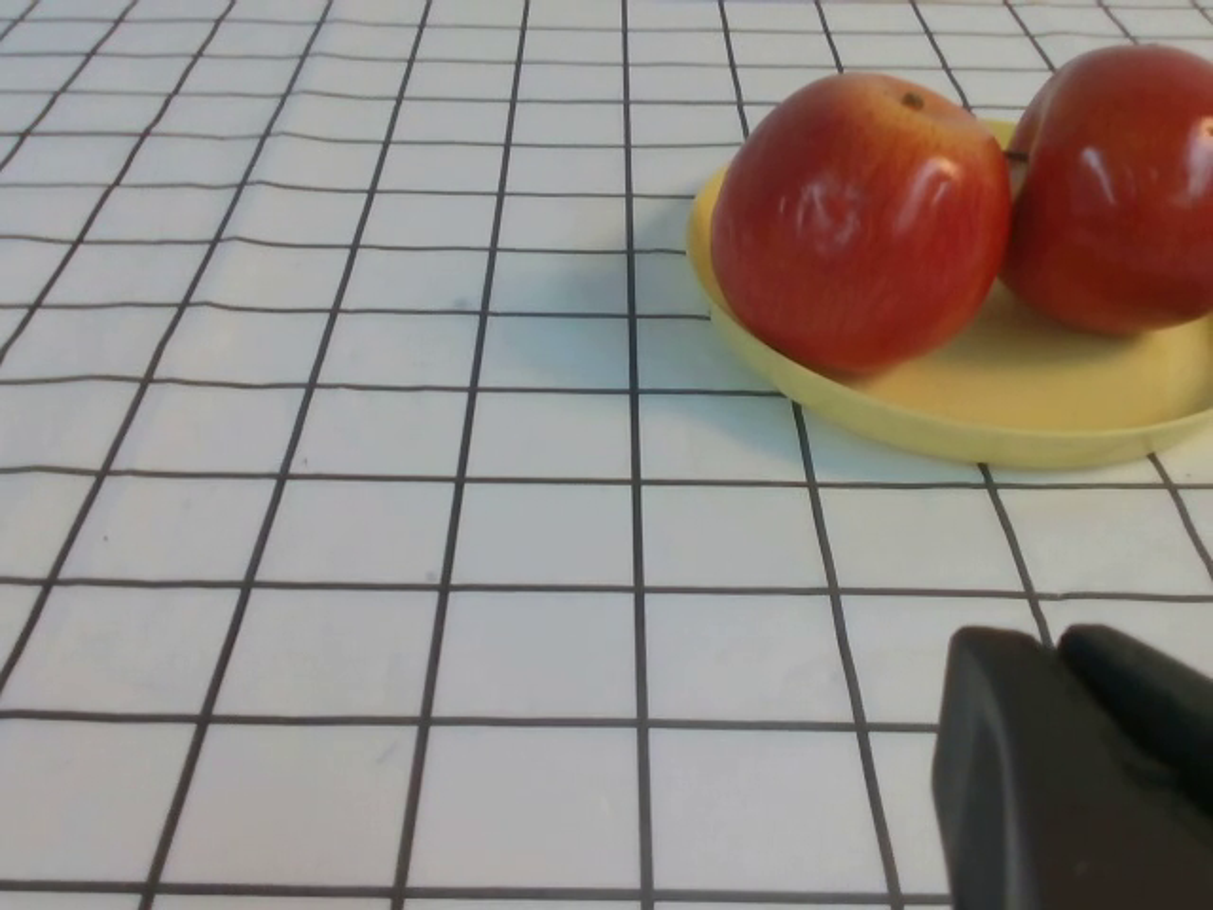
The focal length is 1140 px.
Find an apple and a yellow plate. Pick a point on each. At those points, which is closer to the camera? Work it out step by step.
Apple: at (861, 217), depth ≈ 29.5 cm
Yellow plate: at (1020, 393), depth ≈ 33.9 cm
Comparison: 29.5 < 33.9
Answer: apple
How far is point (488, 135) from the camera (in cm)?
46.9
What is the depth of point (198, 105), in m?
0.488
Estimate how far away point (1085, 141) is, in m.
0.312
